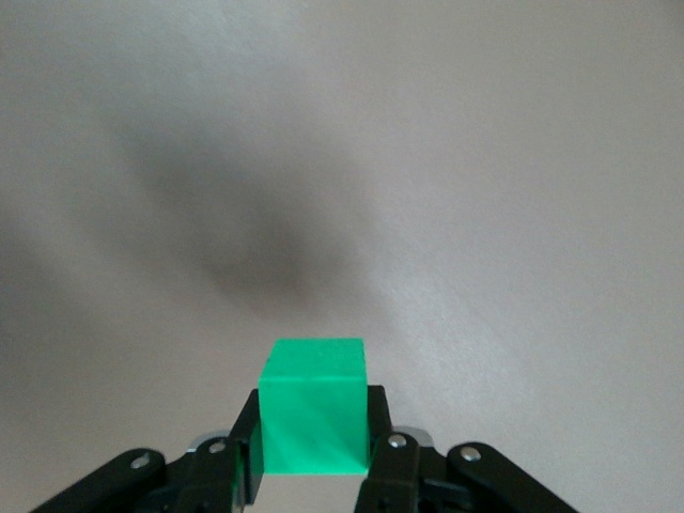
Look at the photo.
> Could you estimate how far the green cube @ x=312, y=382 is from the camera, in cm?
13.3 cm
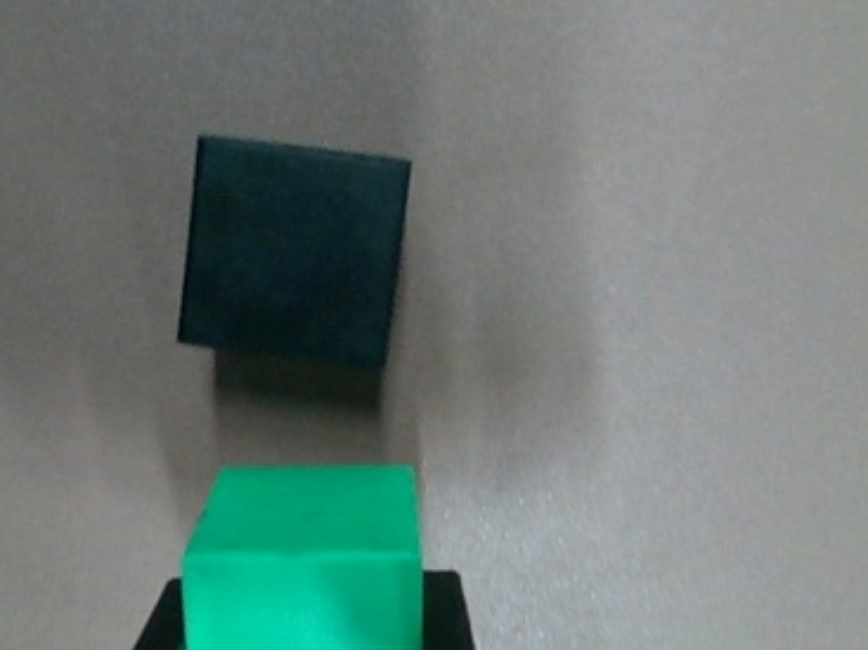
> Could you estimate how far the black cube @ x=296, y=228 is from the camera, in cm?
14.7 cm
